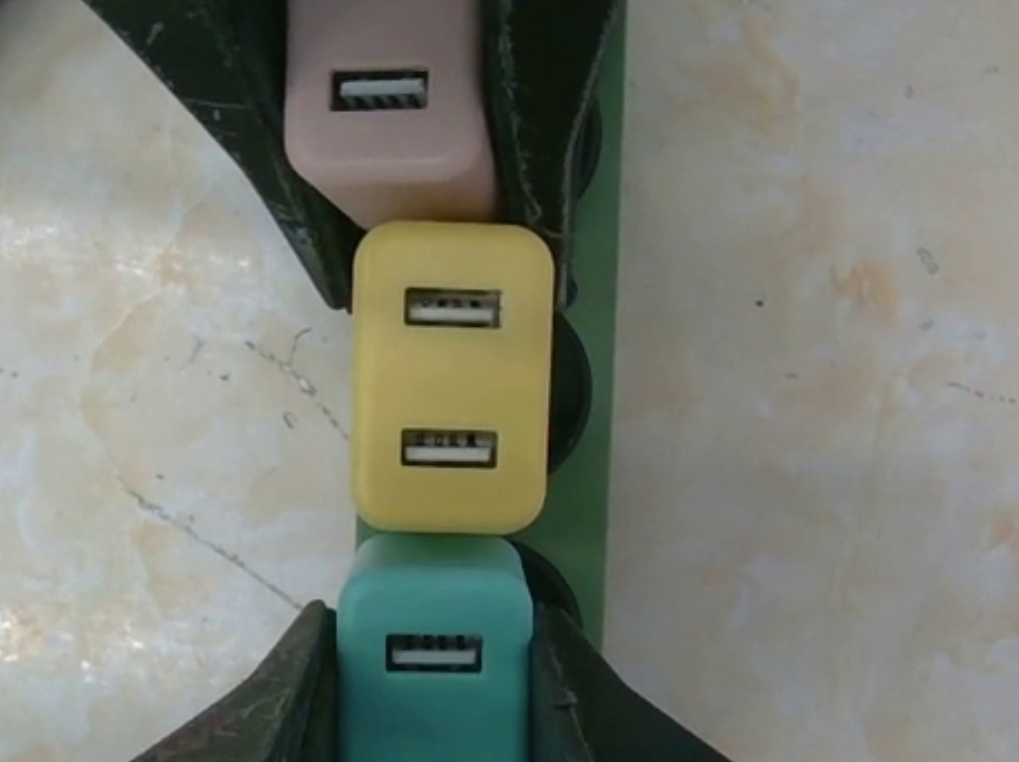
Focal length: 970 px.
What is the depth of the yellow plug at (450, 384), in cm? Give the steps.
Actual span ≈ 3.9 cm
Endpoints: (445, 530), (456, 223)
Apparent span = √((456 - 445)² + (530 - 223)²) = 307 px
Depth = focal length × actual span / apparent span = 970 × 3.9 / 307 = 12.3 cm
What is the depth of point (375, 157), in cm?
11.9
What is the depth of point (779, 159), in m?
0.199
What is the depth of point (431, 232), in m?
0.121
